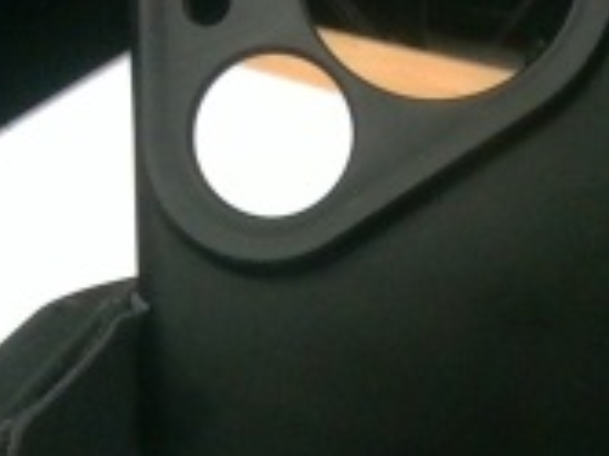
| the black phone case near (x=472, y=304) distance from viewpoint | 3 inches |
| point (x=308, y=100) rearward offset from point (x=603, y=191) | 16 inches |
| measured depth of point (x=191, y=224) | 3 inches |
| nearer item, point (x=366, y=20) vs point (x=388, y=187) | Point (x=388, y=187) |
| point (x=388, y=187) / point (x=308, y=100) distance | 16 inches |
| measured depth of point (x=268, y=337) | 3 inches |
